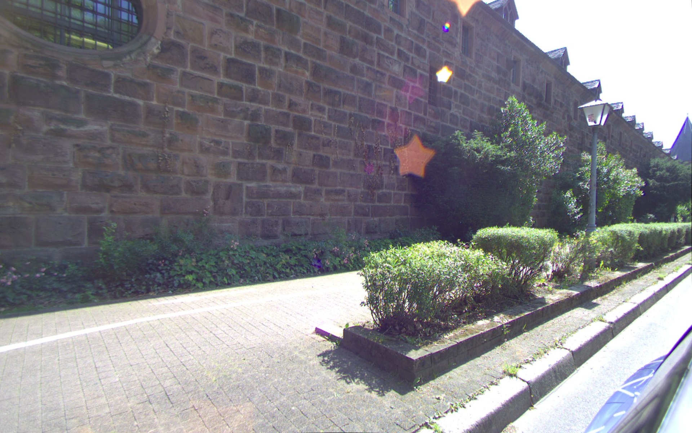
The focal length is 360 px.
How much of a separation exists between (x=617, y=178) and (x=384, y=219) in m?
14.7

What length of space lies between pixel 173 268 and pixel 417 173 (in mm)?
7805

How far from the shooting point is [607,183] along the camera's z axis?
59.2ft

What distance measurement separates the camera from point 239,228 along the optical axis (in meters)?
7.56

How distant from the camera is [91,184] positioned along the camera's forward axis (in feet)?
19.1

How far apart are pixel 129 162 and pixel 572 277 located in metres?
7.86

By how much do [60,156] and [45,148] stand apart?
20cm

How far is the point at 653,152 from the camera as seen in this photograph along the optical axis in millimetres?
38207

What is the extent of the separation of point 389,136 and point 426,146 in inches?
59.3

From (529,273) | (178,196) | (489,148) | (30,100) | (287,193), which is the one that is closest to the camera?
(30,100)

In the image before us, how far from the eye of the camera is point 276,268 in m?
6.60

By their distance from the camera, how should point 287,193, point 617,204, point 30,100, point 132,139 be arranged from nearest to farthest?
point 30,100, point 132,139, point 287,193, point 617,204

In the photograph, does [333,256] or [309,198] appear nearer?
[333,256]

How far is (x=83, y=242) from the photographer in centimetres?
577

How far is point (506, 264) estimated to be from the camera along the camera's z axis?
5025 mm

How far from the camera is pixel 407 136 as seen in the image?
11007 millimetres

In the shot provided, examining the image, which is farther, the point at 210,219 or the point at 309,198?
the point at 309,198

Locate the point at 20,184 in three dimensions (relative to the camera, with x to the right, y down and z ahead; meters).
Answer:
(-4.72, -0.40, 5.27)

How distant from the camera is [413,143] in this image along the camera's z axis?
36.8ft

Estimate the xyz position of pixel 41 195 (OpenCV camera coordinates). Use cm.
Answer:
(-452, -24, 539)

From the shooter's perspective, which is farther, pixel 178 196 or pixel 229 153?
pixel 229 153

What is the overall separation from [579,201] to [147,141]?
19.2m

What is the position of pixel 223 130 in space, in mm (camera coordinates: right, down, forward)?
(-2379, -1584, 7213)
